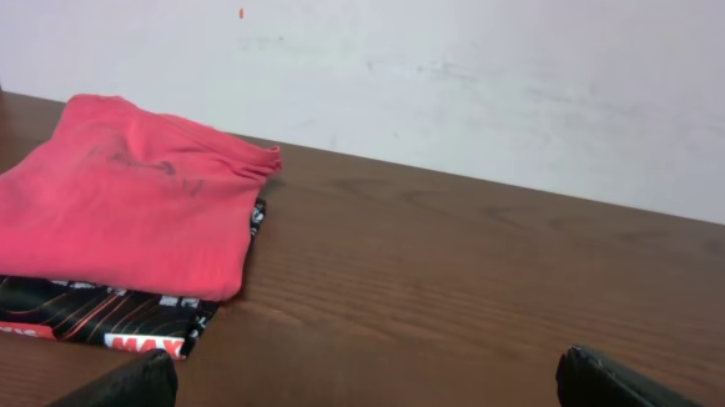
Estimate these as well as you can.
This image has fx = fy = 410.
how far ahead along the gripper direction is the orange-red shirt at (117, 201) 21.1 centimeters.
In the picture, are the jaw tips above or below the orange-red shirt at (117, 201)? Below.
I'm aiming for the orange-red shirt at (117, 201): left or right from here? Left.
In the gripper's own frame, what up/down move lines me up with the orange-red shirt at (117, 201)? Down 4.6 centimeters.
